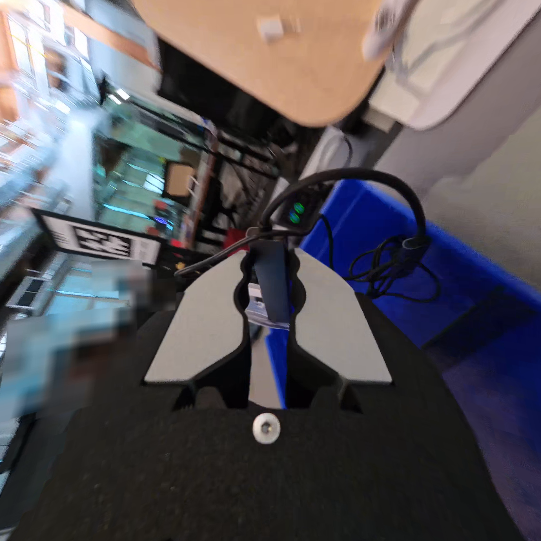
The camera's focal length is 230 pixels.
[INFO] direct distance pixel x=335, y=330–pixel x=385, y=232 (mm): 212
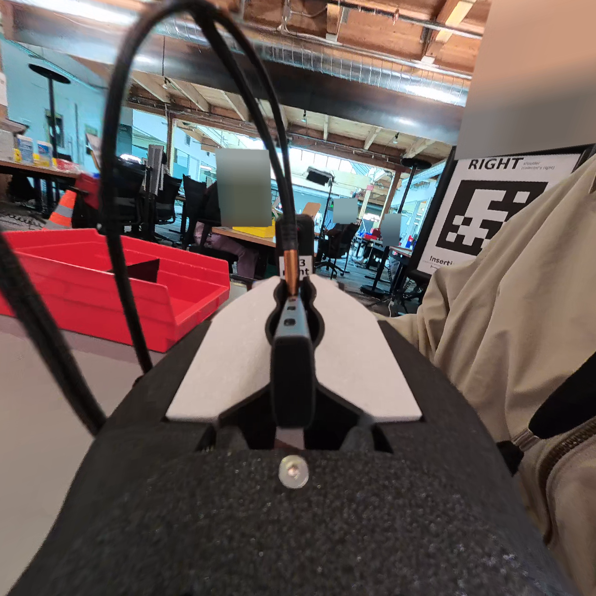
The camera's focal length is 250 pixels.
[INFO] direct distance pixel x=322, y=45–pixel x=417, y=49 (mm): 1321
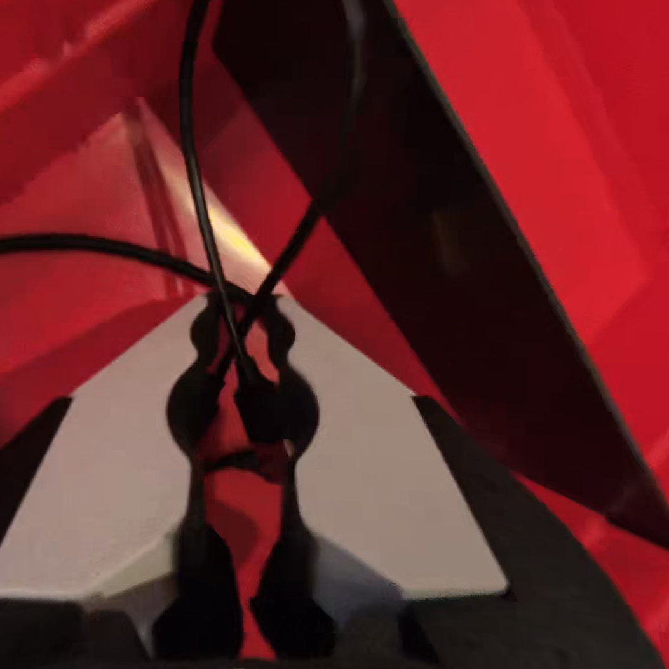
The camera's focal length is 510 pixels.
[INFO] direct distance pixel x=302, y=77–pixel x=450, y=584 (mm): 119
